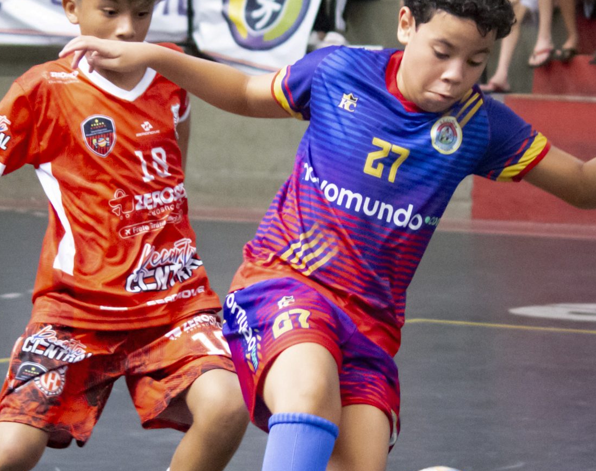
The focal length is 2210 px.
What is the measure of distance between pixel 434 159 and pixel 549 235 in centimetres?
1267

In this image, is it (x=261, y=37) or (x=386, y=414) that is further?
(x=261, y=37)

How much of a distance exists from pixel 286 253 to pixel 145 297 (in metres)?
0.78

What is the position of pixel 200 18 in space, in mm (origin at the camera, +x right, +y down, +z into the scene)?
(-879, -1953, 19992)

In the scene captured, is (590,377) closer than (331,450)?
No

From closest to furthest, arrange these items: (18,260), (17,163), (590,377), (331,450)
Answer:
(331,450) < (17,163) < (590,377) < (18,260)

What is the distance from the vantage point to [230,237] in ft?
55.1

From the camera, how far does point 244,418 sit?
5.37m

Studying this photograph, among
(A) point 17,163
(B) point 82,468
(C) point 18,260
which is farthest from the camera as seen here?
(C) point 18,260

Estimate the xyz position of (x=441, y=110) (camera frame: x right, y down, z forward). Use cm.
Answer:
(32, -28, 492)

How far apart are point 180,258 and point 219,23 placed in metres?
14.3

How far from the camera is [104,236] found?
5.67 metres

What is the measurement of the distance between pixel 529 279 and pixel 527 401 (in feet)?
16.0

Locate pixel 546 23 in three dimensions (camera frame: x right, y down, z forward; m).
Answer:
(2.13, -1.81, 18.93)

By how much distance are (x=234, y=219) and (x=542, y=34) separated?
3.09 m

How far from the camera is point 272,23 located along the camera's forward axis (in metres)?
19.5

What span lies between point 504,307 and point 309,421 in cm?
835

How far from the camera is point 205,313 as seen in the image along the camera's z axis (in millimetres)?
5707

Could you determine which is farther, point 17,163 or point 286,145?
point 286,145

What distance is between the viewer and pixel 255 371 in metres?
4.80

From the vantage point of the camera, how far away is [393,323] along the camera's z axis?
4923 mm

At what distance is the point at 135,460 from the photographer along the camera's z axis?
8045mm

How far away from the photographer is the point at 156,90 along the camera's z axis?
5840mm
